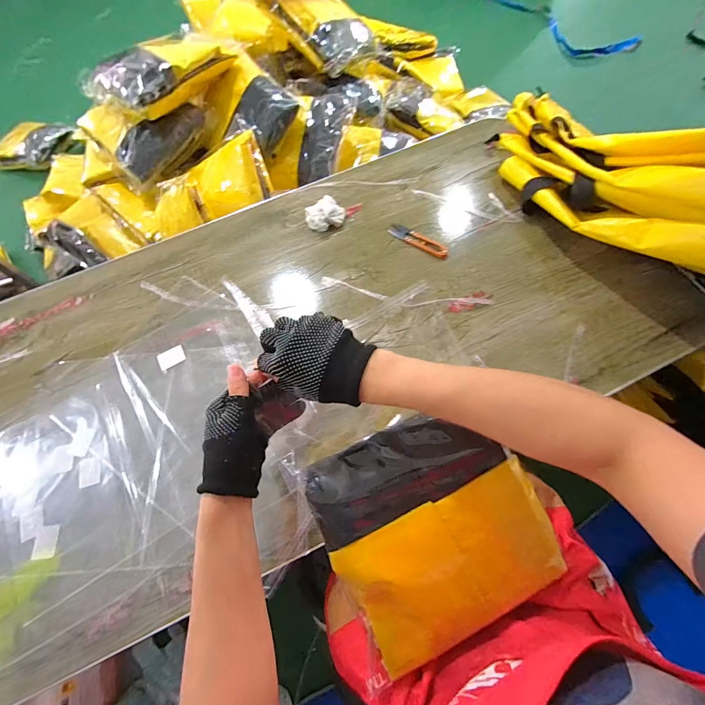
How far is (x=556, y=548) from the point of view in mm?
390

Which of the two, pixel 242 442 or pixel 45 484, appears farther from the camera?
pixel 45 484

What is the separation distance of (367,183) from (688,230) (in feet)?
1.654

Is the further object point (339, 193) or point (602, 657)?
point (339, 193)

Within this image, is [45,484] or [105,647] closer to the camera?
[105,647]

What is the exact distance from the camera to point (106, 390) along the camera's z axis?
1.778ft

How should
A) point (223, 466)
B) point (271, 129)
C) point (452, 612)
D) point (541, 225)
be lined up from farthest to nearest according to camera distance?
point (271, 129) → point (541, 225) → point (452, 612) → point (223, 466)

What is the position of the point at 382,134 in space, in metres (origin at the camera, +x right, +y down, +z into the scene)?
(0.084, -0.606, 0.952)

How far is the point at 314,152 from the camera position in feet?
2.842

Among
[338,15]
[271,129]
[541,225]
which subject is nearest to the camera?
[541,225]

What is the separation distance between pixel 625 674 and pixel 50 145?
209.9 centimetres

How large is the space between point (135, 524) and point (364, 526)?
320mm

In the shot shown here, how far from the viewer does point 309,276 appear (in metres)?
0.598

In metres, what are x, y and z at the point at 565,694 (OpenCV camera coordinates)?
(0.132, 0.212, 0.213)

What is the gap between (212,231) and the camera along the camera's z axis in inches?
25.78

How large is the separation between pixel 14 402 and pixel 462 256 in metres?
0.769

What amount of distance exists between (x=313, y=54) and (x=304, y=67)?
0.163 metres

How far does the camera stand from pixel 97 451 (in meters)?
0.500

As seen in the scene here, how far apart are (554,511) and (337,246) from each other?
1.764ft

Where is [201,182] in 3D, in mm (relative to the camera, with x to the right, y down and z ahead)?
(-354, -399, 807)

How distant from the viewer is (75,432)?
0.516 meters

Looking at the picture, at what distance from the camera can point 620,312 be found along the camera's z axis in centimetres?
53.0

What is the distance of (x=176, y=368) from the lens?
54.3cm
